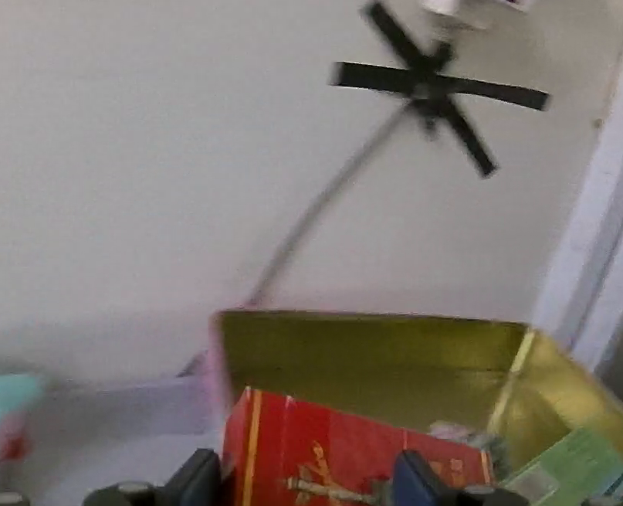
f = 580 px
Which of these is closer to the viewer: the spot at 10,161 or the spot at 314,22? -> the spot at 10,161
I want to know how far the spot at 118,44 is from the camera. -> 0.325 m
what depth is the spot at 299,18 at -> 0.371 m
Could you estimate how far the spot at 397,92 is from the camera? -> 0.428 m
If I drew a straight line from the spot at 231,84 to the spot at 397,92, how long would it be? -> 0.131 m
